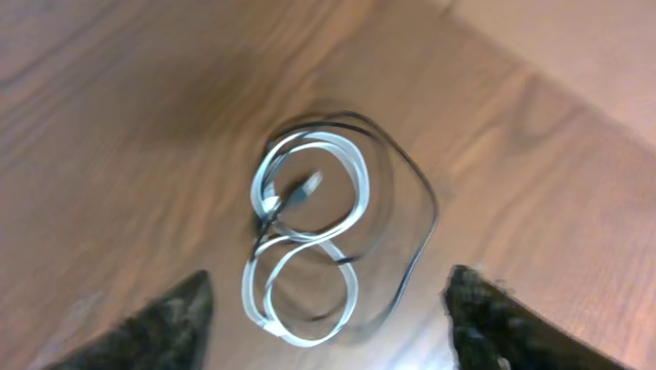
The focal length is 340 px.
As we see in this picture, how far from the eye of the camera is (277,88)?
363 millimetres

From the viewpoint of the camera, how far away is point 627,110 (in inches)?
14.59

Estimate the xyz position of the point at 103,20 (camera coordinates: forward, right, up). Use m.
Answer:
(0.366, -0.251, 0.184)

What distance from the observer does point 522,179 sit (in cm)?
35.8

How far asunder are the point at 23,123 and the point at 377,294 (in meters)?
0.398

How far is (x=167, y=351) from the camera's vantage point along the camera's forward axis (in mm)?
79

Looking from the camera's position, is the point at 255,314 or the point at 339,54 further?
the point at 339,54

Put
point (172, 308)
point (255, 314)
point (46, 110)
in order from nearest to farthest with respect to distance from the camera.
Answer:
1. point (172, 308)
2. point (255, 314)
3. point (46, 110)

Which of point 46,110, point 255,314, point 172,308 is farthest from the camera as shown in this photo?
point 46,110

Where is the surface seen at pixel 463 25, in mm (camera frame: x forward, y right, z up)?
(395, 161, 190)

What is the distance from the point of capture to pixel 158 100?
1.151ft

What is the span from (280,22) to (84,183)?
26.9 centimetres

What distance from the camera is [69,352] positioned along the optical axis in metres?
0.295

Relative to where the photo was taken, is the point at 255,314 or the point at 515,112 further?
the point at 515,112

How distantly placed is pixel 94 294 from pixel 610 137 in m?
0.561

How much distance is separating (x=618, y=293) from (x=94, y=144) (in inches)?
21.80

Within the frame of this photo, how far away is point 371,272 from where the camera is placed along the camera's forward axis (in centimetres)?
32.8

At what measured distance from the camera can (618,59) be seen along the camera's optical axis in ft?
1.092

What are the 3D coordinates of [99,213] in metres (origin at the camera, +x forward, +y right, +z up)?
(0.322, -0.224, -0.028)

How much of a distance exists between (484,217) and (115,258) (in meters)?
0.368

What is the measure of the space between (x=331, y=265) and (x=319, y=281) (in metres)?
0.019

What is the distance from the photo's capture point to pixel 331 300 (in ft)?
1.049

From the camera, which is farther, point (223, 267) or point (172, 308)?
point (223, 267)
